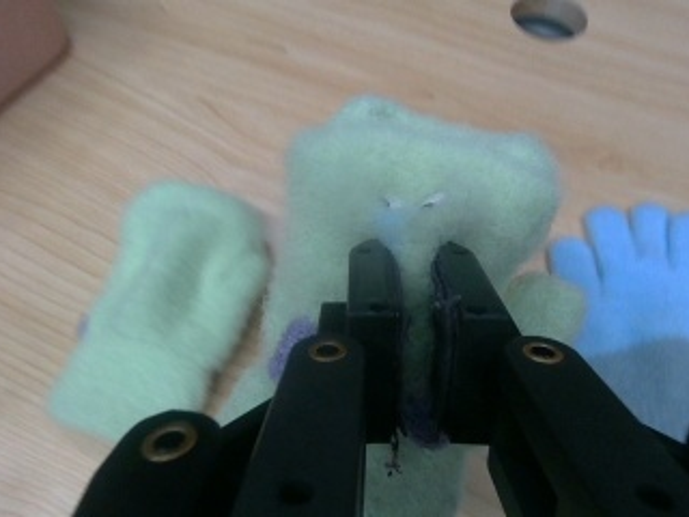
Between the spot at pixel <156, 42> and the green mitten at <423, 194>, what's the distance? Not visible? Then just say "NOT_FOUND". 280 mm
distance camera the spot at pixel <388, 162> 91 mm
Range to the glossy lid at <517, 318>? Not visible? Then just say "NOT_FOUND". NOT_FOUND
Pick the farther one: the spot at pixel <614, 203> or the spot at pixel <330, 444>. the spot at pixel <614, 203>
